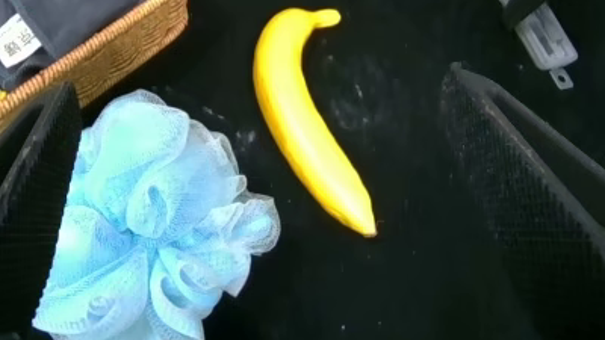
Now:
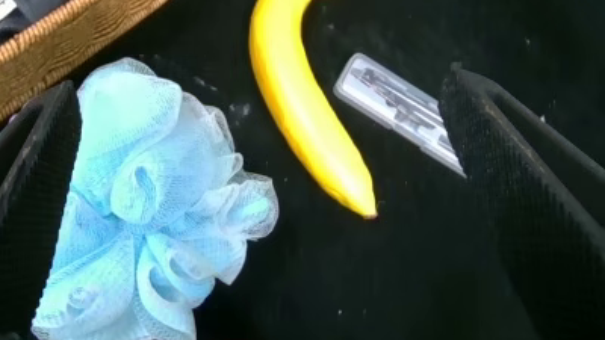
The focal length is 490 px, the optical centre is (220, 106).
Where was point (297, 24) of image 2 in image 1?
[297, 56]
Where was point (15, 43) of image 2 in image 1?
[41, 78]
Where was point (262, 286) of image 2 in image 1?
[269, 302]
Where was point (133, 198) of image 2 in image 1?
[147, 214]
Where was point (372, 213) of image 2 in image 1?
[372, 232]
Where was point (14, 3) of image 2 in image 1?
[39, 43]
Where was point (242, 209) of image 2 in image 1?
[246, 225]
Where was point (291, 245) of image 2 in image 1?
[296, 263]
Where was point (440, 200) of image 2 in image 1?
[439, 219]
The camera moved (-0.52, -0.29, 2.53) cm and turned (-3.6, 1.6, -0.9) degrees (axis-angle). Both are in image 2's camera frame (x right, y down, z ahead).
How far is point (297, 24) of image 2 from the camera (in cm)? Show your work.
Match in image 1: (297, 56)
Lens distortion: small
Without the rotation = (297, 56) rotated by (3.6, -1.6, 0.9) degrees = (285, 26)
Shift in x = 285 - 297 = -12 px
Pixels from centre = 285 - 220 = 65 px
Depth = (focal length × move right - pixels from centre × move ahead) / shift = (490 × (-0.52) - 65 × 2.53) / (-12) = (-254.8 - 164.45) / (-12) = -419.25 / (-12) = 34.9 cm
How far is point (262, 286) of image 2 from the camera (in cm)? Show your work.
Match in image 1: (269, 302)
Lens distortion: small
Without the rotation = (269, 302) rotated by (3.6, -1.6, 0.9) degrees = (251, 267)
Shift in y = 267 - 286 = -19 px
Pixels from centre = 267 - 106 = 161 px
Depth = (focal length × move down - pixels from centre × move ahead) / shift = (490 × (-0.29) - 161 × 2.53) / (-19) = (-142.1 - 407.33) / (-19) = -549.43 / (-19) = 28.9 cm
